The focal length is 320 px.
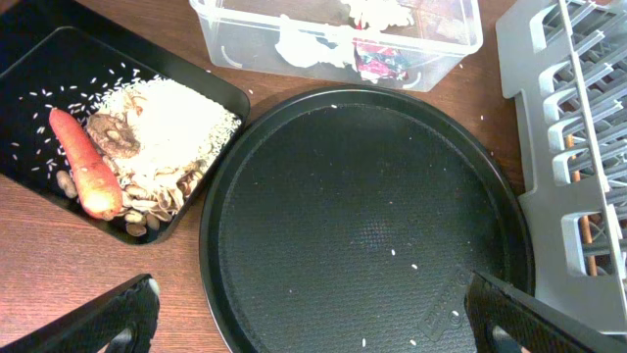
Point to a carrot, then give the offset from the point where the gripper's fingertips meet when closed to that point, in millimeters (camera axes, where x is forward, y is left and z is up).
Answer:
(86,164), offset (195, 209, 46)

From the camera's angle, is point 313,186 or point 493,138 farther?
point 493,138

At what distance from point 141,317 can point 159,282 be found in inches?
9.57

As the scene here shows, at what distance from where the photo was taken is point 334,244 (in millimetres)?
339

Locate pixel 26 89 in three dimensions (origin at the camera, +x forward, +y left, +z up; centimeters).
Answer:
(33.7, 30.7, 9.4)

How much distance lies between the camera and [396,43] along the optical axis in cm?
33.3

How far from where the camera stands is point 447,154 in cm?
40.6

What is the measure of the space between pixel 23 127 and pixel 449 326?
19.13 inches

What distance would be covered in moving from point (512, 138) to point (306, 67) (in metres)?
0.301

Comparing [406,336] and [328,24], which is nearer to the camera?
[406,336]

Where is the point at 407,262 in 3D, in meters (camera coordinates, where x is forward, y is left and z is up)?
(0.347, -0.101, -0.093)

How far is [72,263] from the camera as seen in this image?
0.958ft

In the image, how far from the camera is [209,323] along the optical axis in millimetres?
295

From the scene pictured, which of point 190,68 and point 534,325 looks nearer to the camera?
point 534,325

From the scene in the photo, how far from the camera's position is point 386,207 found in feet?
1.197

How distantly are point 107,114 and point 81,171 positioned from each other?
8.1 cm

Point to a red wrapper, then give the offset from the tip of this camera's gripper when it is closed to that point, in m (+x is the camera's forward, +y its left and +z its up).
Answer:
(381,60), offset (0.269, -0.078, 0.168)

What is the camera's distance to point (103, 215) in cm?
28.2

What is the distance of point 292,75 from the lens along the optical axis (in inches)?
15.91
